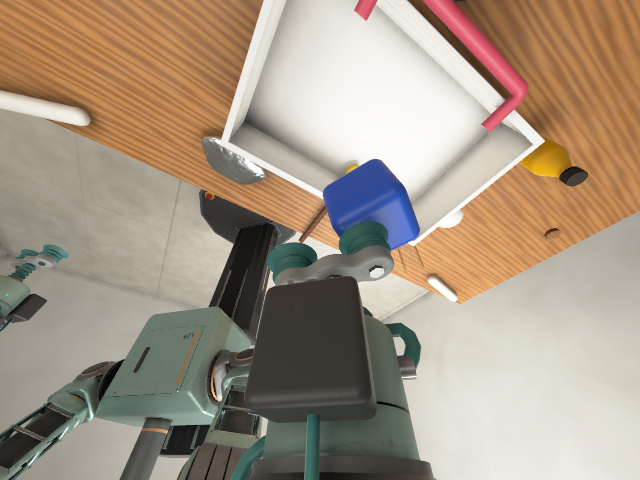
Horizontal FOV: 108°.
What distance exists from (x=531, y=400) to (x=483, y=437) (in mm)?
390

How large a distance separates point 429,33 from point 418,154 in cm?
26.2

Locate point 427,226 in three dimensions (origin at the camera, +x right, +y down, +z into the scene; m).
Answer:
(0.256, -0.032, 0.555)

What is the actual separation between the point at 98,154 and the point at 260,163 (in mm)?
1530

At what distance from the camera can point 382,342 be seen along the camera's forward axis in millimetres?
88

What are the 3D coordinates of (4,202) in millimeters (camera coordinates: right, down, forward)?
(-2163, -257, 1598)

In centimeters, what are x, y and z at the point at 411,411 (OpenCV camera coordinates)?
(76.0, 142.4, 193.5)

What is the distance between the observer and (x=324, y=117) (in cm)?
49.5

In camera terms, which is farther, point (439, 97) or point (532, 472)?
point (532, 472)

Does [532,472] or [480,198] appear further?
[532,472]

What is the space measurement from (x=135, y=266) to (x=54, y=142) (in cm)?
108.4

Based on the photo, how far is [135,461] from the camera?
1.737 ft

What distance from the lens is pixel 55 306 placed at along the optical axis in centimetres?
192.0

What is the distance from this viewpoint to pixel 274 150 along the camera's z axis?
0.493 m

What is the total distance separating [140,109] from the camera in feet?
1.630

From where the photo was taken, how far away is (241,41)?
1.372 ft

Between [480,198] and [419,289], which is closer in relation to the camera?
[480,198]

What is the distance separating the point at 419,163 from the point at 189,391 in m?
0.780

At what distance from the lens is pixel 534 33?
40.5 centimetres

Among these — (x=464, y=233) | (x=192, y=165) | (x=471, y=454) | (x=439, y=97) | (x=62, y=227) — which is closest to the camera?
(x=439, y=97)

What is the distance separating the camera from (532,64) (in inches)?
17.11

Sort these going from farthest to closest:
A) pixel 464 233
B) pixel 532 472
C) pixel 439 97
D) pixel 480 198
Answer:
pixel 532 472, pixel 464 233, pixel 480 198, pixel 439 97

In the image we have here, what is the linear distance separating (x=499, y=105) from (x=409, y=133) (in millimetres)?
172
